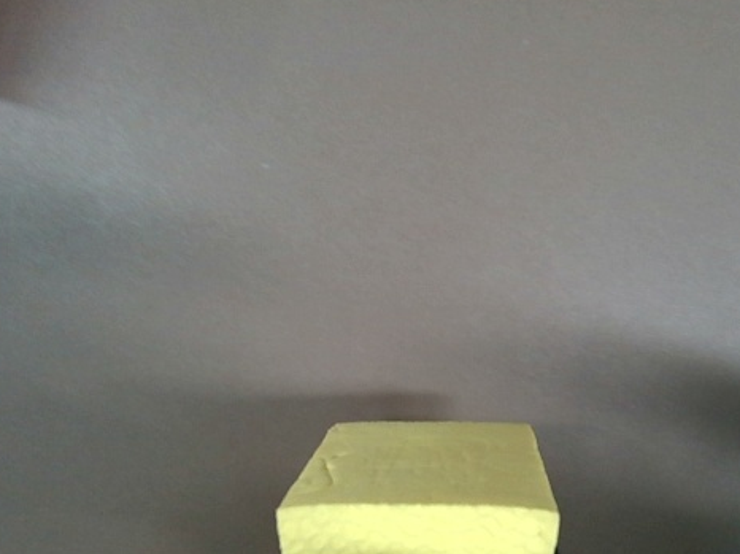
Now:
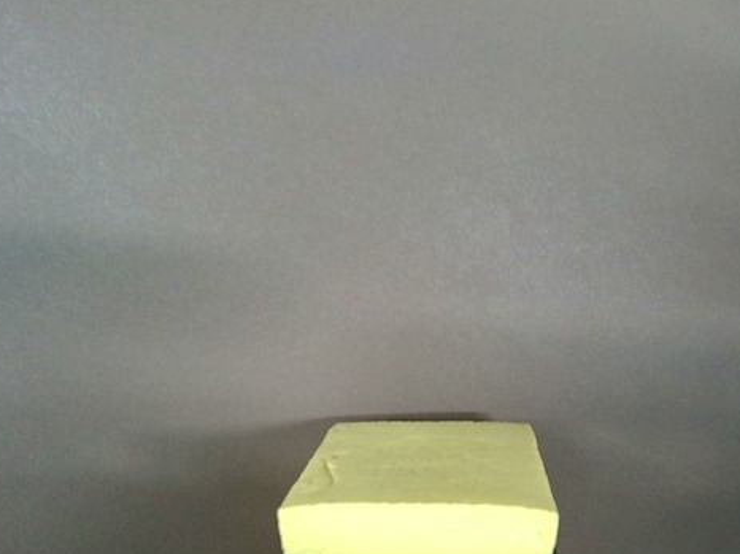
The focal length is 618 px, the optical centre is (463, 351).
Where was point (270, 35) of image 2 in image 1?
[566, 377]
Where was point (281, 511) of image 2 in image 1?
moved
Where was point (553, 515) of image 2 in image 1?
moved
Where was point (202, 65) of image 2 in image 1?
[516, 398]
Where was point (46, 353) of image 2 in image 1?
out of view
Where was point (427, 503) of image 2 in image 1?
moved
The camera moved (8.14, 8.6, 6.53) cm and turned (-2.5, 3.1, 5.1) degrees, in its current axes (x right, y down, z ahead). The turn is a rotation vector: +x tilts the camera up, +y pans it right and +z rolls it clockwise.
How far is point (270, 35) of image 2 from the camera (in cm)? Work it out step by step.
In image 1: (566, 377)
Lens distortion: small
Without the rotation = (566, 377) rotated by (2.5, -3.1, -5.1) degrees = (533, 342)
Parallax in y = 342 - 35 = 307 px
Pixels from centre = 342 - 351 = -9 px
Depth = (focal length · move down - pixels from centre · move ahead) / parallax = (618 · 8.6 - (-9) · 6.53) / 307 = (5314.8 - (-58.77)) / 307 = 5373.57 / 307 = 17.5 cm
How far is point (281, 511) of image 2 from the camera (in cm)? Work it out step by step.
In image 1: it moved, so can't triangulate
Estimated depth ≈ 12.4 cm
